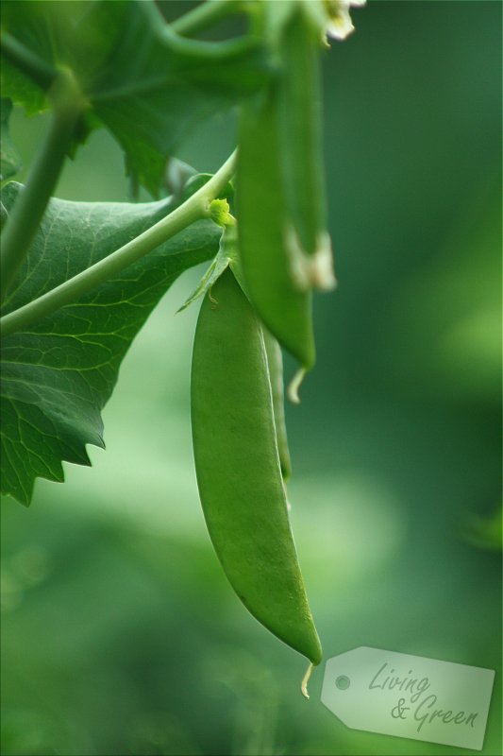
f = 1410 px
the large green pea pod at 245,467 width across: 1.6 cm
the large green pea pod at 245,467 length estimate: 7.5 cm
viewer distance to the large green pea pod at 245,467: 27.1 cm
